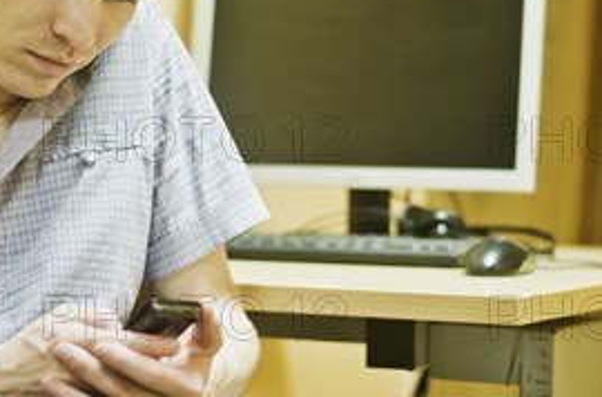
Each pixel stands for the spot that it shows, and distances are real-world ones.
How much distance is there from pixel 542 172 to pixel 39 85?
200cm

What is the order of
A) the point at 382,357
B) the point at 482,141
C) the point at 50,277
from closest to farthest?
the point at 50,277 → the point at 382,357 → the point at 482,141

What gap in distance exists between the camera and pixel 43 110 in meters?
1.56

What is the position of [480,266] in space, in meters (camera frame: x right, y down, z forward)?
(0.21, 0.08, 1.96)

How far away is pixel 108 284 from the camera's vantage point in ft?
5.04

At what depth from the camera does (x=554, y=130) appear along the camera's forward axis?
3.37 metres

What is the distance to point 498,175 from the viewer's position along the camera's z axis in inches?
89.3

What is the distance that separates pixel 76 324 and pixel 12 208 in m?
0.19

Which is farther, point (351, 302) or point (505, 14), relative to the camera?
point (505, 14)

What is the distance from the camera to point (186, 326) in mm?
1431

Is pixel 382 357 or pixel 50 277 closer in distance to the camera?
pixel 50 277

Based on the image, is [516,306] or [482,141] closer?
[516,306]

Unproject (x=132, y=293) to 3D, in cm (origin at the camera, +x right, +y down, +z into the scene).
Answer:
(-16, 9, 157)

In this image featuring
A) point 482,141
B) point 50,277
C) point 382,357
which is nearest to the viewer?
point 50,277

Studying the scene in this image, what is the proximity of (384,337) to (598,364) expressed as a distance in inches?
12.5

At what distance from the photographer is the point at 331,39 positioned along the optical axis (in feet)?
7.78

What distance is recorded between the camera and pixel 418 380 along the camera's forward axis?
9.41 feet

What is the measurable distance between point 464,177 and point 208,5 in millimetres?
457

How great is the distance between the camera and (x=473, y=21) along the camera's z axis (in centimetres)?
233

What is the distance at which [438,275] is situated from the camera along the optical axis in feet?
6.44

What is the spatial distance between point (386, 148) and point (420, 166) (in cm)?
5

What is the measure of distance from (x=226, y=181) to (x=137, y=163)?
0.34 feet

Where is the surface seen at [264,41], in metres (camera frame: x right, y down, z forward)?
(-0.05, -0.23, 2.39)
